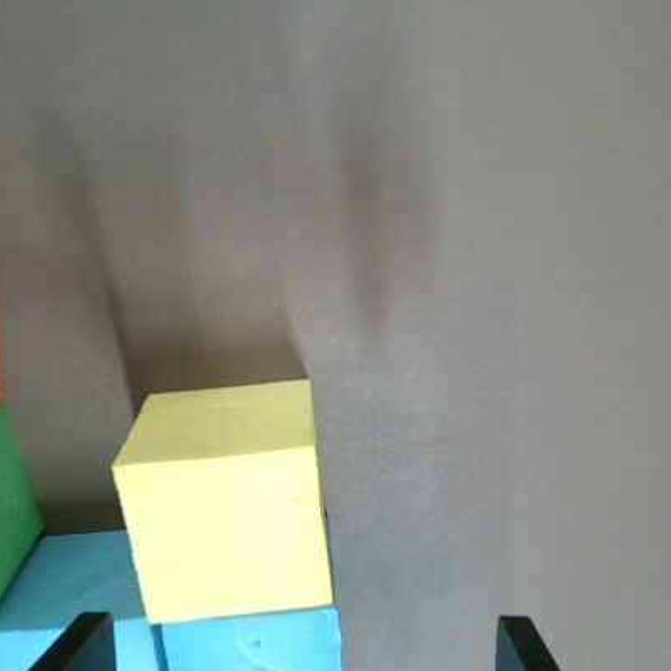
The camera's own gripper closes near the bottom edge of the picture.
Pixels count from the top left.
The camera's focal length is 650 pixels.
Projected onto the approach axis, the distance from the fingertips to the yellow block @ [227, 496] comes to 23 mm.
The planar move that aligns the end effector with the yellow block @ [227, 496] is 23 mm left and 35 mm up.
